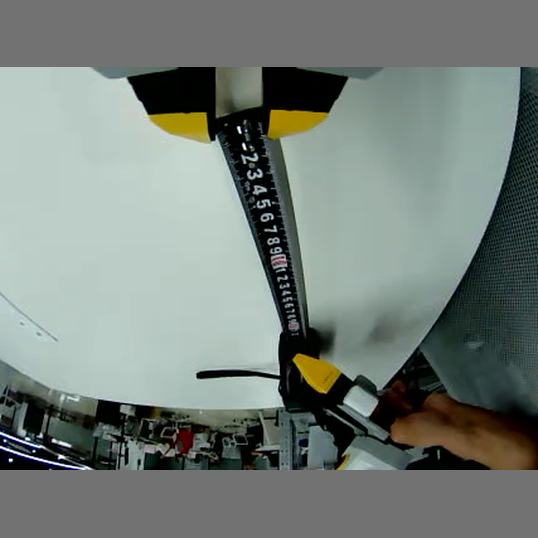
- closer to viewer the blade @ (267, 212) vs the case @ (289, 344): blade
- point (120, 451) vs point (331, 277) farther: point (120, 451)
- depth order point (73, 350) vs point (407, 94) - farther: point (73, 350)
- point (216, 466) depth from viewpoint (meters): 4.84
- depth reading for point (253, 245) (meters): 0.19
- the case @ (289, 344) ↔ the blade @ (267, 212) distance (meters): 0.17
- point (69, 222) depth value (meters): 0.16
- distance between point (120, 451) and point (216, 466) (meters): 2.26
